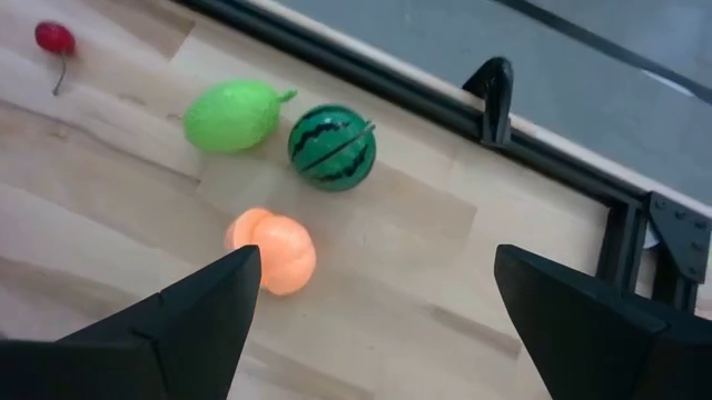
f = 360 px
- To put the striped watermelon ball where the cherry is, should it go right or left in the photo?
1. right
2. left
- 2
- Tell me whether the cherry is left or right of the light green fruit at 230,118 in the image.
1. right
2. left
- 2
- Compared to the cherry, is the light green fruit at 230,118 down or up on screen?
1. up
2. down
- 2
